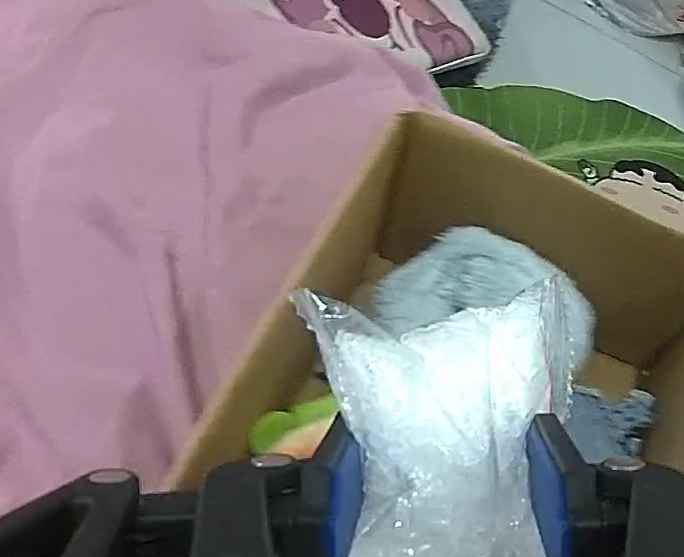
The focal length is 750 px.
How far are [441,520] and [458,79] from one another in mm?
975

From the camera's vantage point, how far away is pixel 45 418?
0.279 metres

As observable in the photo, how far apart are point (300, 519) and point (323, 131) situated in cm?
28.5

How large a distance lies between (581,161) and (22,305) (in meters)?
0.883

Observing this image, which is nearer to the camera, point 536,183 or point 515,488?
point 515,488

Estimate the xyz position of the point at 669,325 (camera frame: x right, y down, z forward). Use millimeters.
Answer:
(136, 20, 290)

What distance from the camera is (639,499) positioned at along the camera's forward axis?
8.9cm

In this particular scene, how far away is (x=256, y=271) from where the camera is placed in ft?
1.083

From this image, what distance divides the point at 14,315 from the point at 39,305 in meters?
0.012

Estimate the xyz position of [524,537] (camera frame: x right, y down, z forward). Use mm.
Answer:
(36, 53, 143)

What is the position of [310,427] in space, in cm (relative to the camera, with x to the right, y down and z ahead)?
(-1.1, 5.0, 24.8)

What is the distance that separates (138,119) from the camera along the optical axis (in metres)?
0.356

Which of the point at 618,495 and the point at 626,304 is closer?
the point at 618,495

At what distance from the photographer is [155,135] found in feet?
1.157

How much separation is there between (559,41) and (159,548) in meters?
1.203

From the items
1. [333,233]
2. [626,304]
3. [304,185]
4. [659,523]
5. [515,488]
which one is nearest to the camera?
[659,523]

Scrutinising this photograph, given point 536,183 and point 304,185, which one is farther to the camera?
point 304,185

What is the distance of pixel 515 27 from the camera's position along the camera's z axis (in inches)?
45.26

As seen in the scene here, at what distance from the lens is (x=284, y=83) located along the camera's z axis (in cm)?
37.2

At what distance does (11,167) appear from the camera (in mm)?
334

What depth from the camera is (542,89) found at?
107.7 cm

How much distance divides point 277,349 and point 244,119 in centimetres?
15.6

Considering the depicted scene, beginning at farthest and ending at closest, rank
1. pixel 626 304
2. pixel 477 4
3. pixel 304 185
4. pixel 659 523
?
pixel 477 4 → pixel 304 185 → pixel 626 304 → pixel 659 523
